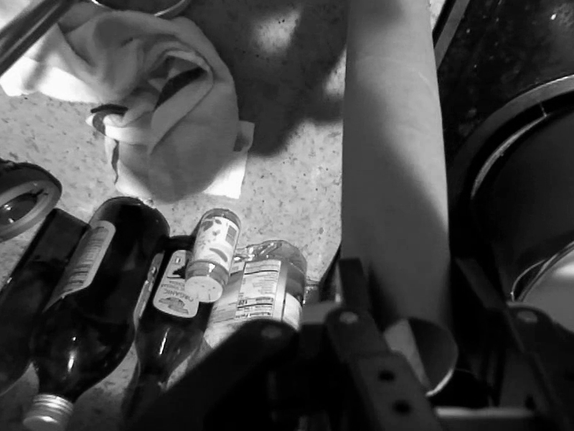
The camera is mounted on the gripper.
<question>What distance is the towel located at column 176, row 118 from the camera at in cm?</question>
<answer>roughly 46.4 cm</answer>
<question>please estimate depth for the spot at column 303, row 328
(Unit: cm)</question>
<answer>roughly 13.0 cm</answer>
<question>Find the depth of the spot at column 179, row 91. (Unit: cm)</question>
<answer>roughly 45.8 cm</answer>
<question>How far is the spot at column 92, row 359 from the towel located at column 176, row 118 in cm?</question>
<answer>roughly 22.9 cm</answer>
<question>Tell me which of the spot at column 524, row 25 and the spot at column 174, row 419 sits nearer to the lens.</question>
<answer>the spot at column 174, row 419</answer>
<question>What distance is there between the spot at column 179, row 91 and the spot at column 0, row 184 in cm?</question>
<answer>roughly 21.6 cm</answer>
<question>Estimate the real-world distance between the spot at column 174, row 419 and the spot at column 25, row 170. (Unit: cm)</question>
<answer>roughly 52.7 cm</answer>
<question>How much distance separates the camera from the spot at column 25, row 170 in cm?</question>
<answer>roughly 55.1 cm</answer>
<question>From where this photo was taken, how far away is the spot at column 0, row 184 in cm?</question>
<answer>roughly 53.1 cm</answer>
